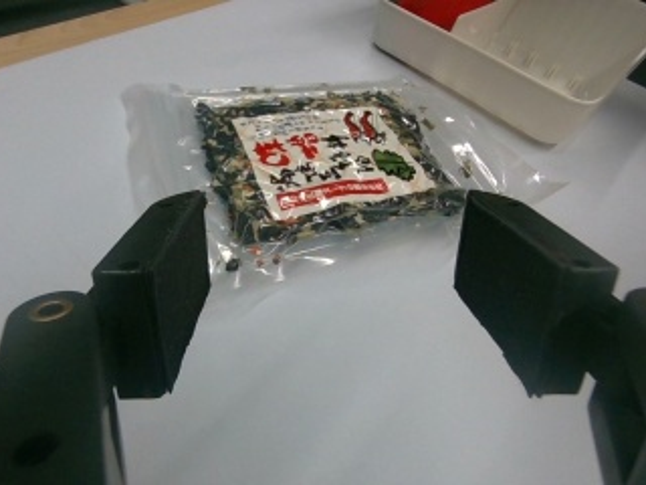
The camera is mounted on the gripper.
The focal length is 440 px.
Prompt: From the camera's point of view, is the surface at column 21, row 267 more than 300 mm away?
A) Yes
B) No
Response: B

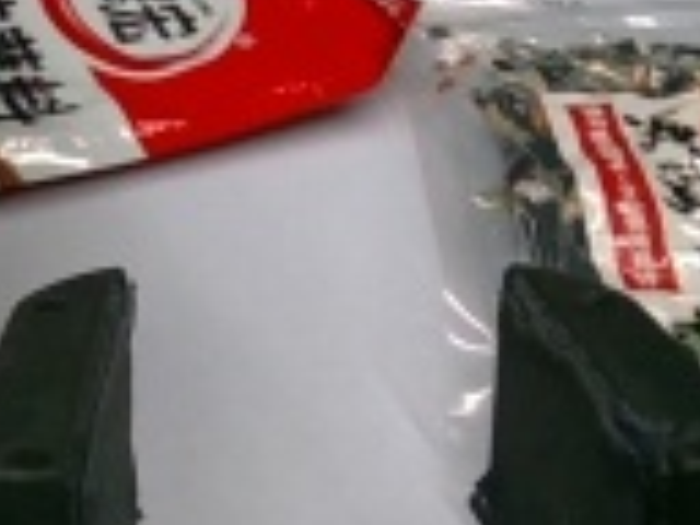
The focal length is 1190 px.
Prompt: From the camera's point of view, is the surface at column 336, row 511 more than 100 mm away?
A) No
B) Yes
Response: B

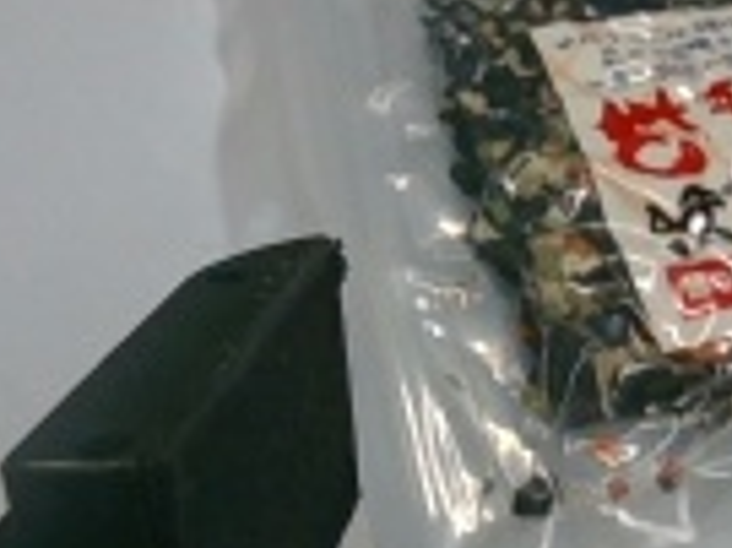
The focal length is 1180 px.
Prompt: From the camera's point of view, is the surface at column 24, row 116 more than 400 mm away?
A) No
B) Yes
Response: A

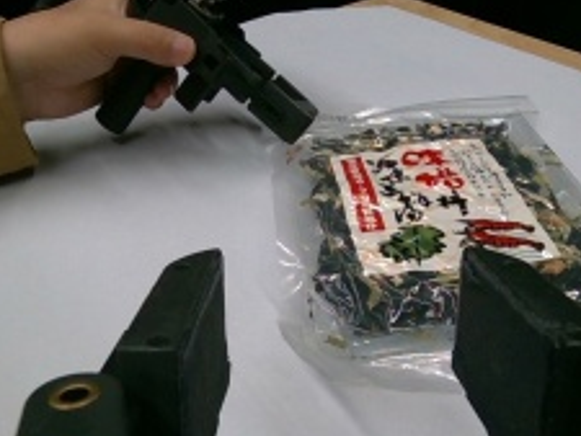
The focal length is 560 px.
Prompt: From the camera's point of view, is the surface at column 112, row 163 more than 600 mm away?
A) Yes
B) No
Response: B

